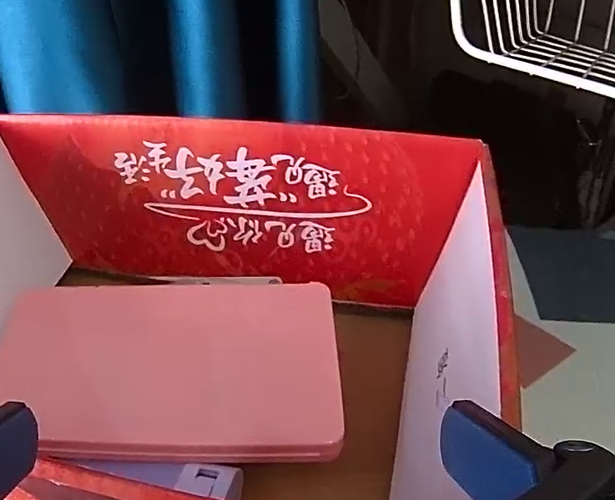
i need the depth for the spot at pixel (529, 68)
38.5cm
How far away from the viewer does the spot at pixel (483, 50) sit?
42.3cm
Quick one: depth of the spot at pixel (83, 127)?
35.9cm
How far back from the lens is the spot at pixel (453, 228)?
34.4cm
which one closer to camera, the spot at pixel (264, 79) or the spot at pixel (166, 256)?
the spot at pixel (166, 256)
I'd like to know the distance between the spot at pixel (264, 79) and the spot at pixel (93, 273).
20.4cm
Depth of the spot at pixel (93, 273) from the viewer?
42.3cm
